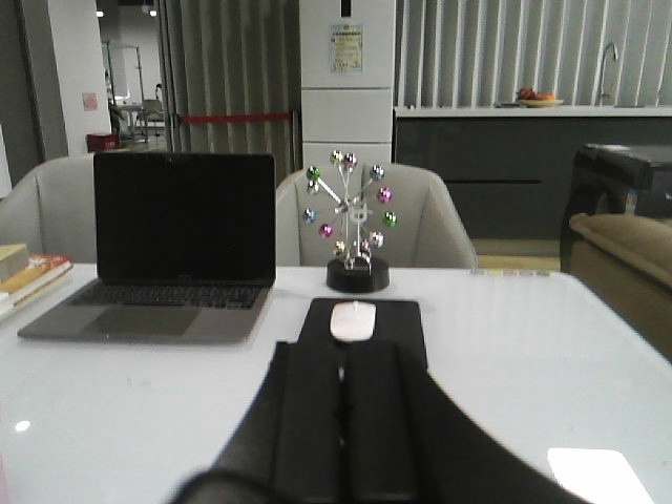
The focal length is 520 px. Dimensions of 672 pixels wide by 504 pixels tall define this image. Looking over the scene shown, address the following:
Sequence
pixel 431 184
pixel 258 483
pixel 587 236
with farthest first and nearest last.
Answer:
1. pixel 587 236
2. pixel 431 184
3. pixel 258 483

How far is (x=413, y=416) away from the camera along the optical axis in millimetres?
92

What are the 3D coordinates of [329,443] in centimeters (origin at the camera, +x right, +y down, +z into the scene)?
(-0.1, 3.4, 8.6)

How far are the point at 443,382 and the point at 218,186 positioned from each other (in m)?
0.469

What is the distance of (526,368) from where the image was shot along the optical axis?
59.6 cm

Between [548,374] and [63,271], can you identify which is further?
[63,271]

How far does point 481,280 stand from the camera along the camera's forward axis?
2.831 feet

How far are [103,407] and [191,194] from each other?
15.42 inches

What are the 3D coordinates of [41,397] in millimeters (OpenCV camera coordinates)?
(-305, 165, 546)

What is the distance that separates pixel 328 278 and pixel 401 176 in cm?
33.8

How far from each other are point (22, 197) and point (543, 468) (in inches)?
46.66

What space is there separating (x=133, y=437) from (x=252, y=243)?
403mm

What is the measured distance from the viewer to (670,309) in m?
1.188

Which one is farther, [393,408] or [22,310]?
[22,310]

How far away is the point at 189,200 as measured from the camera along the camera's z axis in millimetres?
837

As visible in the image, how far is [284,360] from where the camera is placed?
110 millimetres

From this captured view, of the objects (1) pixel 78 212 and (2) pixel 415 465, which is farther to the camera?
(1) pixel 78 212

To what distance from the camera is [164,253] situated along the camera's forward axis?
85.2cm

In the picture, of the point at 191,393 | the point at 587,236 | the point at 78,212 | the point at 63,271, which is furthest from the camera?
the point at 587,236

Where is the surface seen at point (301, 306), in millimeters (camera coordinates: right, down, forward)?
(-46, 99, 772)

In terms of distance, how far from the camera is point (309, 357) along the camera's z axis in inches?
4.37

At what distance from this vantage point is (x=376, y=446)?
0.087 metres

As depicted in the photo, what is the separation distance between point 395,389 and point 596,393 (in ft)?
1.753
